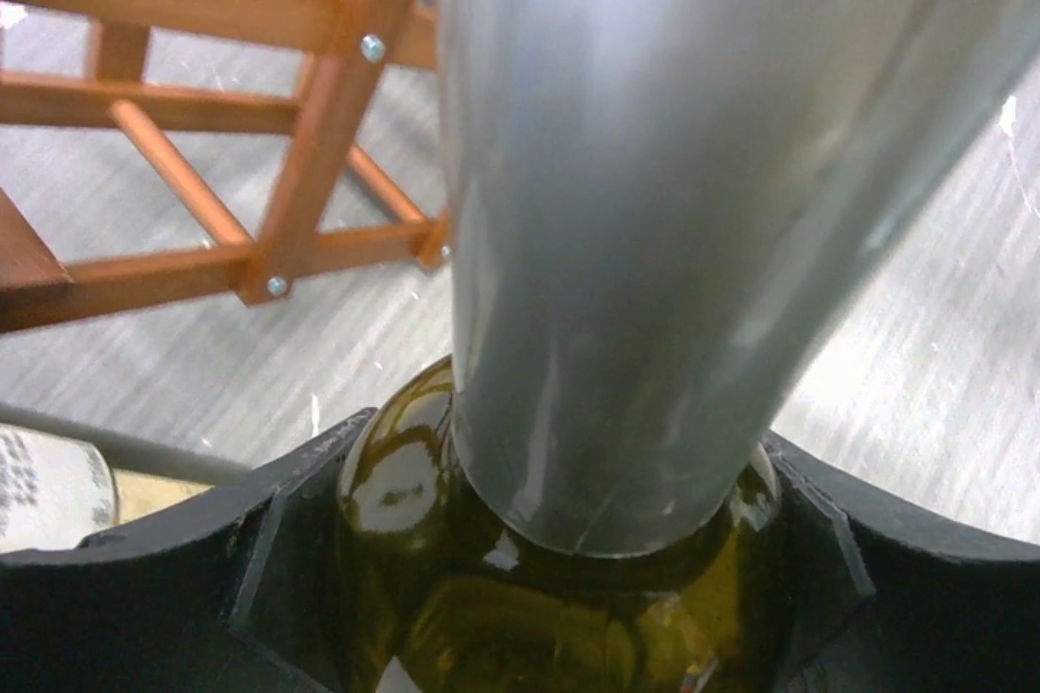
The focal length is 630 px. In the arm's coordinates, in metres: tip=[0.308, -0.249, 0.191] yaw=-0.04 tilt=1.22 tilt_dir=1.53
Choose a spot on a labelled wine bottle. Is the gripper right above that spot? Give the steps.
Labelled wine bottle: at (478, 612)
Where the gripper would land: (559, 505)
Error right in the image ≈ -0.007 m
Error up in the image ≈ -0.039 m
Image right, in the arm's axes = (cos(yaw), sin(yaw)) = (cos(-0.04), sin(-0.04)) = (0.999, -0.040)
Image up, in the arm's axes = (-sin(yaw), cos(yaw)) = (0.040, 0.999)
Move = error right × image right + error up × image up = -0.007 × (0.999, -0.040) + (-0.039) × (0.040, 0.999) = (-0.009, -0.039) m
New position = tip + move = (0.308, -0.249) + (-0.009, -0.039) = (0.299, -0.288) m
Distance to move = √((-0.009)² + (-0.039)²) = 0.040 m
Lined up (within 0.02 m)? 0.040 ≥ 0.02, so no
